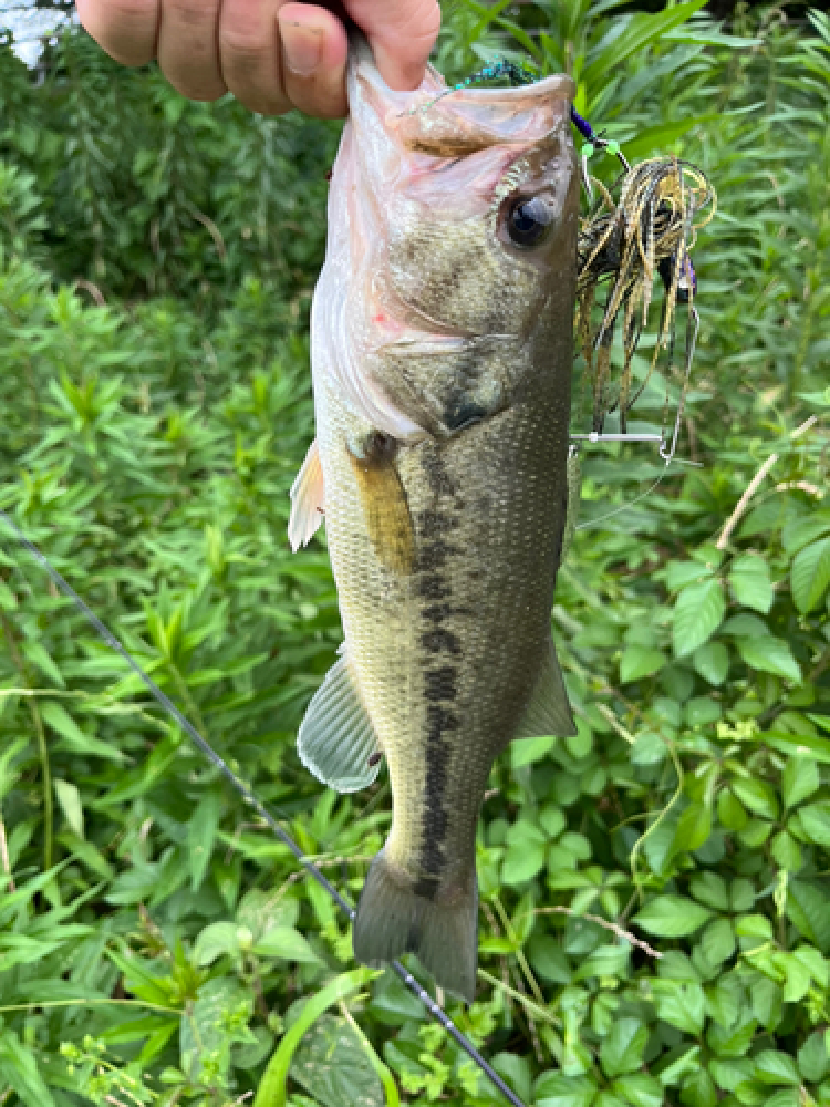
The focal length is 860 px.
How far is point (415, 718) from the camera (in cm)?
27.0
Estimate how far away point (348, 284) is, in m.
0.236
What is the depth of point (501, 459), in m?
0.236
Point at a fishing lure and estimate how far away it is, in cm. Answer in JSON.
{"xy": [629, 266], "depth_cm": 23.9}
